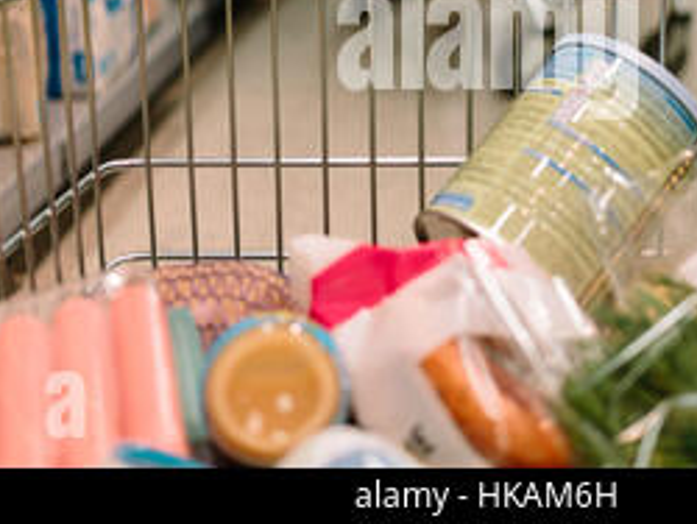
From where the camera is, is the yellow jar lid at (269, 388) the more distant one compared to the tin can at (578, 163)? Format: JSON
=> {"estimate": false}
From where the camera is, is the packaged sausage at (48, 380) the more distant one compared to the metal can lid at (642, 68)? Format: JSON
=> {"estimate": false}
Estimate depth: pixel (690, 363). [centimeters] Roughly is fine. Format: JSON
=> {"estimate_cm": 85}
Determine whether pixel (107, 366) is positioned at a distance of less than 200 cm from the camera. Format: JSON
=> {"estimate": true}
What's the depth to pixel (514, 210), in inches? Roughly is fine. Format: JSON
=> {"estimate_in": 40}
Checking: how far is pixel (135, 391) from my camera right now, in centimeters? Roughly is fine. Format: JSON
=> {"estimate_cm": 87}
